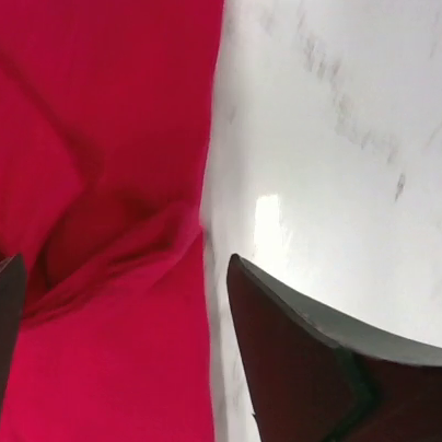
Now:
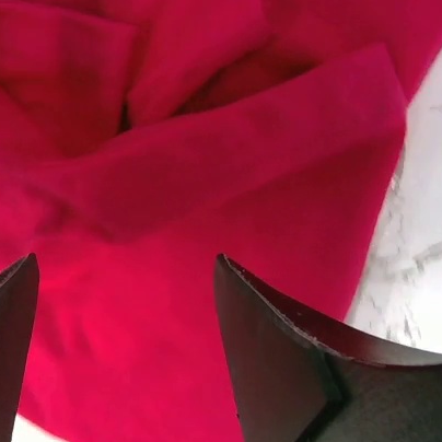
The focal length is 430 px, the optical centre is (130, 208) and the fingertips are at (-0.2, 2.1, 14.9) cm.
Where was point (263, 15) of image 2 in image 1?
[73, 165]
